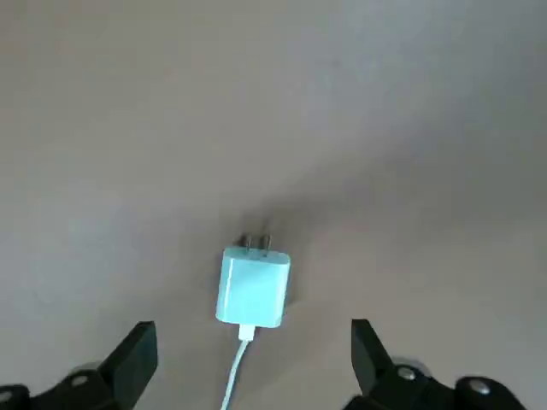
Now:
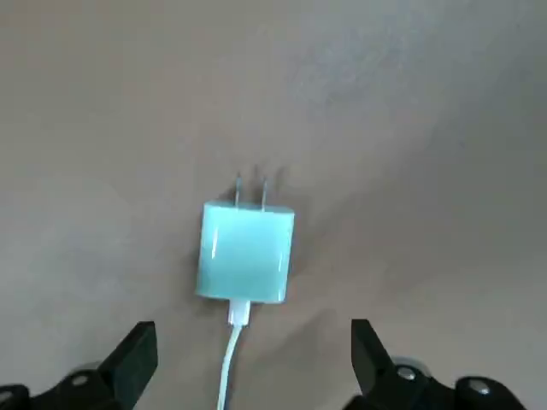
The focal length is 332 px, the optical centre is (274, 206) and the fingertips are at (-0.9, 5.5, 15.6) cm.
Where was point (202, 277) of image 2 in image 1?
[219, 306]
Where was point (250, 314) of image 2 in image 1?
[255, 333]
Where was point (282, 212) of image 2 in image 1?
[281, 263]
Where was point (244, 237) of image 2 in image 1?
[251, 280]
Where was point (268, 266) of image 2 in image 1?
[269, 301]
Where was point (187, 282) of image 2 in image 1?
[209, 294]
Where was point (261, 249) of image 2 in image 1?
[264, 290]
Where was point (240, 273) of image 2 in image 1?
[248, 306]
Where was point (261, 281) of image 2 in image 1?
[263, 312]
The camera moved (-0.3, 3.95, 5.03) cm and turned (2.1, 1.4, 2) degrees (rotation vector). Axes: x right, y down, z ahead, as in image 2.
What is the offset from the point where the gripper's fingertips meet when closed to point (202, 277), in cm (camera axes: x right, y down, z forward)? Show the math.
Match in image 1: (219, 306)
Lens distortion: small
Corrected for the turn = (219, 306) rotated by (-2.1, -1.4, -2) degrees = (214, 322)
Shift in y = 322 - 277 = 45 px
Pixels from centre = 322 - 206 = 116 px
Depth = (focal length · move down - pixels from centre · move ahead) / shift = (332 · 3.95 - 116 · 5.03) / 45 = (1311.4 - 583.48) / 45 = 727.92 / 45 = 16.2 cm
Right of the camera = (x - centre x) · depth / focal length = (202 - 274) · 16.2 / 332 = -3.5 cm
Down from the camera = (y - centre y) · depth / focal length = (277 - 206) · 16.2 / 332 = 3.5 cm
From the fingertips = (right, down, depth) - fingertips = (-3.5, 3.5, 16.2) - (-0.9, 5.5, 15.6) = (-2.6, -2.0, 0.6) cm
If I closed now, would that point be between the fingertips? no
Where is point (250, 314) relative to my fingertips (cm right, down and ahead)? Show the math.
Match in image 1: (255, 333)
Lens distortion: small
Corrected for the turn = (255, 333) rotated by (-2.1, -1.4, -2) degrees = (251, 348)
Shift in y = 348 - 314 = 34 px
Pixels from centre = 348 - 206 = 142 px
Depth = (focal length · move down - pixels from centre · move ahead) / shift = (332 · 3.95 - 142 · 5.03) / 34 = (1311.4 - 714.26) / 34 = 597.14 / 34 = 17.6 cm
Right of the camera = (x - centre x) · depth / focal length = (250 - 274) · 17.6 / 332 = -1.3 cm
Down from the camera = (y - centre y) · depth / focal length = (314 - 206) · 17.6 / 332 = 5.7 cm
From the fingertips = (right, down, depth) - fingertips = (-1.3, 5.7, 17.6) - (-0.9, 5.5, 15.6) = (-0.4, 0.2, 2.0) cm
If I closed now, would that point be between the fingertips? no
